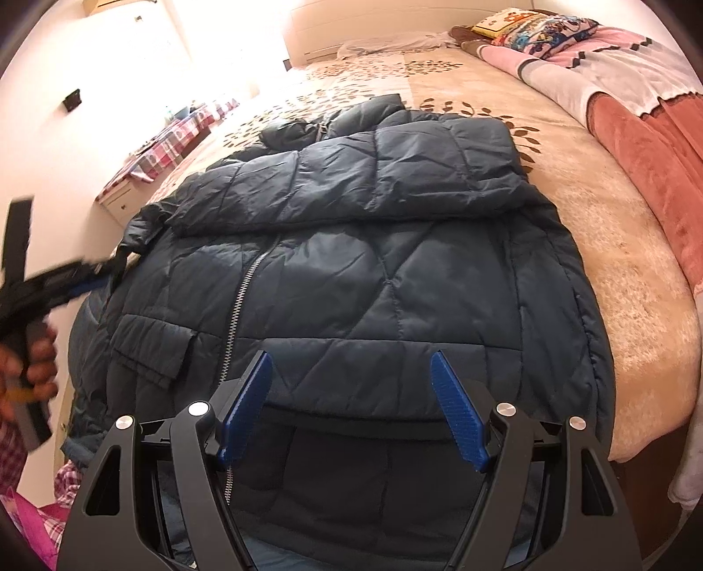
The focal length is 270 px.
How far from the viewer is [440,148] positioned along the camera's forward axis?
238mm

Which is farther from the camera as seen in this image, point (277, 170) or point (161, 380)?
point (277, 170)

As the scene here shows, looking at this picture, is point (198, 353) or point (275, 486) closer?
point (275, 486)

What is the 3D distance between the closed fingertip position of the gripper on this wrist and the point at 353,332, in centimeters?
3.8

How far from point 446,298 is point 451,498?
0.413 ft

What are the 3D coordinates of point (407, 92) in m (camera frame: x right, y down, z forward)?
(0.132, -0.446, 0.492)

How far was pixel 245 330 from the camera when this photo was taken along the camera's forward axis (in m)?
0.192

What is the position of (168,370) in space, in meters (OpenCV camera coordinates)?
(-0.152, 0.068, 0.184)

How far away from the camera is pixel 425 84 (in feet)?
1.705

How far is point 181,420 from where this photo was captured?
6.2cm

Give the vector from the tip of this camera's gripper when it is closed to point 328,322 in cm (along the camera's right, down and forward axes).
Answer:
(-1.5, -1.5, 4.4)

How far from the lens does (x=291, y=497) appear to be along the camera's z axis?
0.460 ft

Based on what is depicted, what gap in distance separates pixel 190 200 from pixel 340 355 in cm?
31.9

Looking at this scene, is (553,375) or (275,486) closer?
(553,375)

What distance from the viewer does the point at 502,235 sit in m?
0.195

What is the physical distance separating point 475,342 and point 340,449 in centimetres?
10.3

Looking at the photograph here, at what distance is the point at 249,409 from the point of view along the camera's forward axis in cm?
8.6

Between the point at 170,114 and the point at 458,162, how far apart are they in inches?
98.83

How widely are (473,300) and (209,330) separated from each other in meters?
0.198

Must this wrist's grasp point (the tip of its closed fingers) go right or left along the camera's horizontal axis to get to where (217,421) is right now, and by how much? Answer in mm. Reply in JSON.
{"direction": "left", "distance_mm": 41}

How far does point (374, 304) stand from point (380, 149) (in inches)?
7.45

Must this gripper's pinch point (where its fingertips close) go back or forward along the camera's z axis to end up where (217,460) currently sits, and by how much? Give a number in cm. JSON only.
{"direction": "back", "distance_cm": 7.3}

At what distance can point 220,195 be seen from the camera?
0.299 metres

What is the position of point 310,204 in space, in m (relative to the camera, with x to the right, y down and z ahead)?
(-0.037, -0.080, 0.248)

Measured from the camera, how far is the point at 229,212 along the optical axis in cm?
28.1

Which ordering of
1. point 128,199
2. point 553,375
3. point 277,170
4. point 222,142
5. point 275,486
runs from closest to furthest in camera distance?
1. point 553,375
2. point 275,486
3. point 277,170
4. point 222,142
5. point 128,199

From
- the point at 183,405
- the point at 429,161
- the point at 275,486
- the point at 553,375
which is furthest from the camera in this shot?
the point at 429,161
